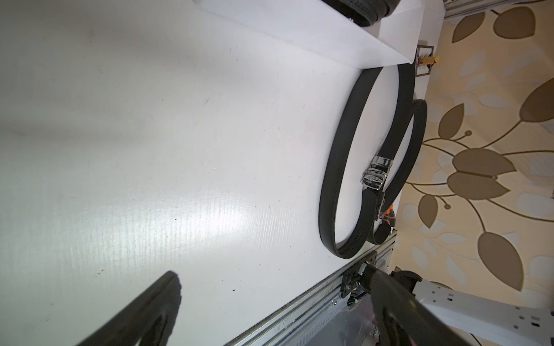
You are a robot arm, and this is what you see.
The real-world length of the silver buckle @ (376, 173) comes to approximately 76 mm.
